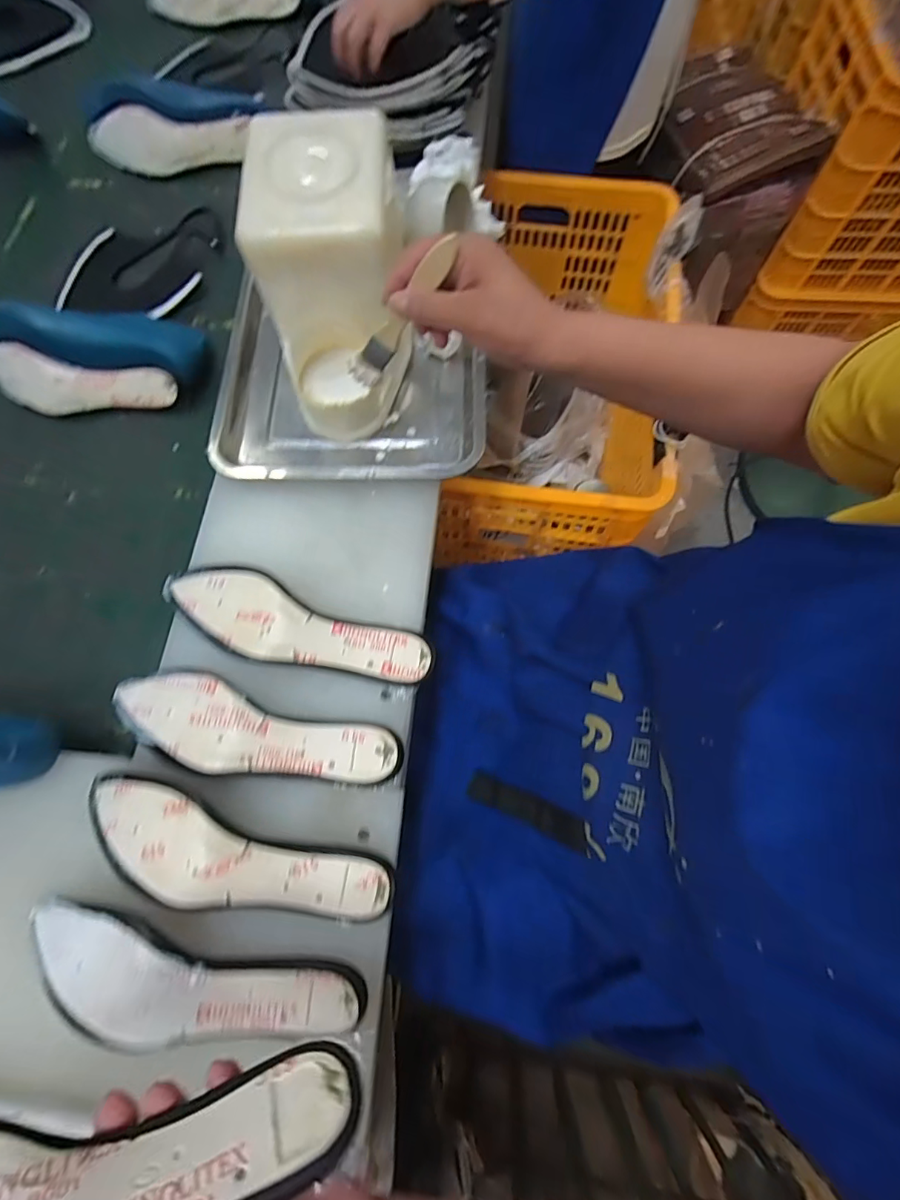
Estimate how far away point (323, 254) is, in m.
0.434
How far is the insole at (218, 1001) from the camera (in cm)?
37.2
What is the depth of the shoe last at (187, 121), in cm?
75.6
